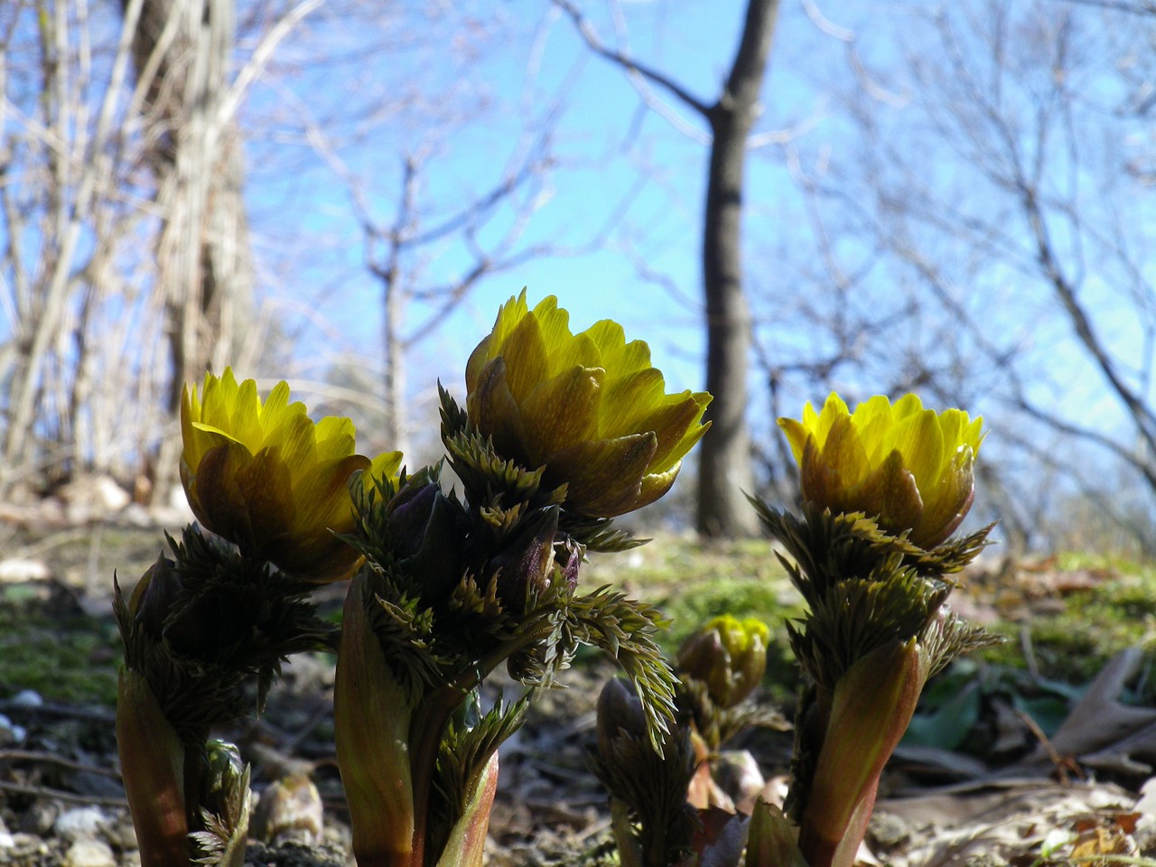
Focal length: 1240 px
Operator: Work out which of the emerging sprout at column 726, row 657 and the yellow flower at column 582, row 408 is closer to the camera.
a. the yellow flower b. the emerging sprout
Robot: a
Operator: What's the straight distance from the fern-like foliage at column 629, row 650 over to the yellow flower at column 582, row 408?
a. 0.04 m b. 0.02 m
Robot: a
Operator: Give me the depth of the fern-like foliage at column 629, row 650.
a. 0.12 m b. 0.29 m c. 0.44 m d. 0.18 m
Robot: d
